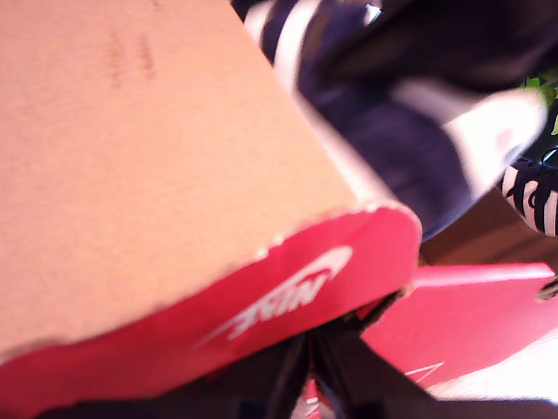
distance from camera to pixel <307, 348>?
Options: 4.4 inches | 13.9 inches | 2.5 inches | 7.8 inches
4.4 inches
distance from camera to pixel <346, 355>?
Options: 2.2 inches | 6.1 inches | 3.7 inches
3.7 inches
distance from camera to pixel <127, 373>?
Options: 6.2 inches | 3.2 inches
3.2 inches
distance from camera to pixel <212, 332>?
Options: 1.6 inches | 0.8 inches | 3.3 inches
3.3 inches
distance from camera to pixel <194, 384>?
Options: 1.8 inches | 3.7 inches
3.7 inches
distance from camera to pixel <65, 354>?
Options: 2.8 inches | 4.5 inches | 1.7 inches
2.8 inches
